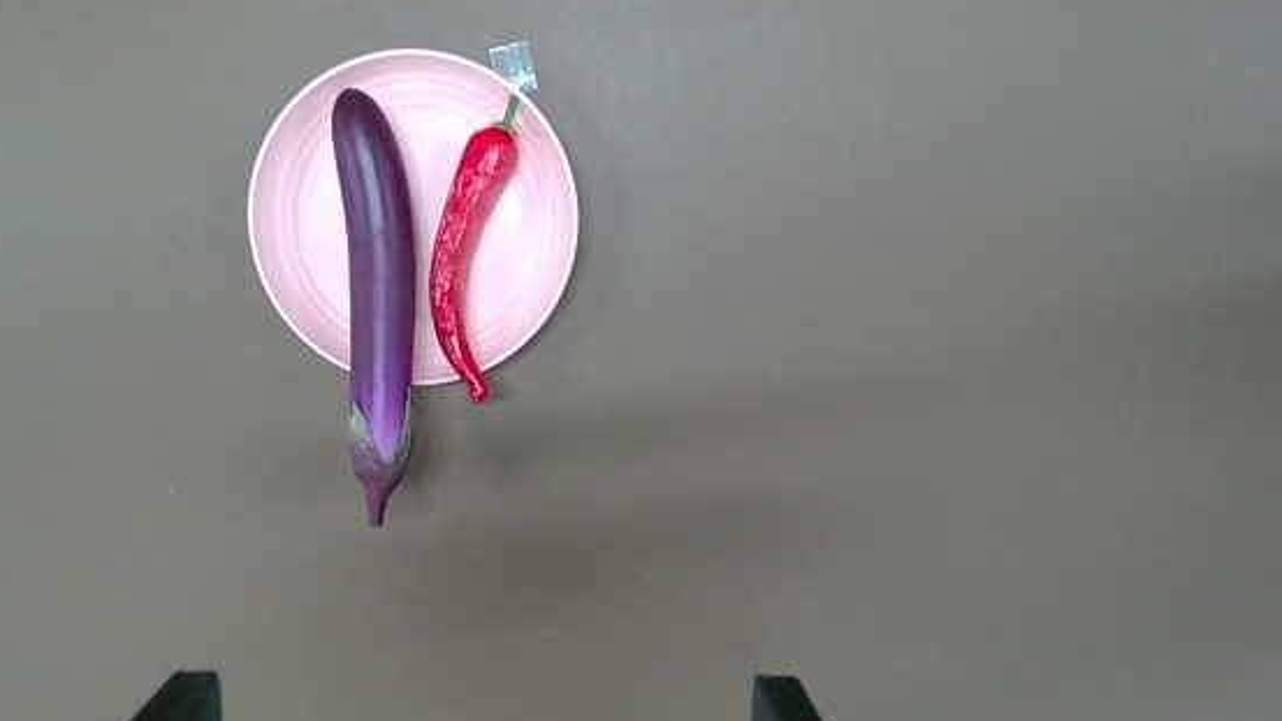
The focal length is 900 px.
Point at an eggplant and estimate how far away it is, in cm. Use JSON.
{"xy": [367, 154], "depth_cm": 50.7}
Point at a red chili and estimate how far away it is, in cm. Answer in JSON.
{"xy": [490, 154], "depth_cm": 51.8}
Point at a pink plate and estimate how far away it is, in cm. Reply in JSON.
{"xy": [434, 96], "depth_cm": 53.7}
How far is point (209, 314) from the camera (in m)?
0.571
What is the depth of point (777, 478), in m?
0.571
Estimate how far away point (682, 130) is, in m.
0.542
